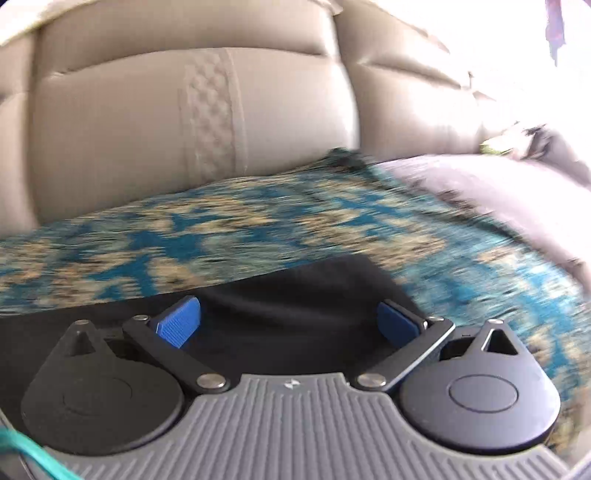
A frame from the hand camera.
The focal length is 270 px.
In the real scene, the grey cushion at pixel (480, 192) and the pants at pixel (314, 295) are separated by 456 mm, point to point.
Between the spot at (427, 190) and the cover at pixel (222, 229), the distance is 394 mm.
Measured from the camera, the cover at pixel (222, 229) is 246 mm away.
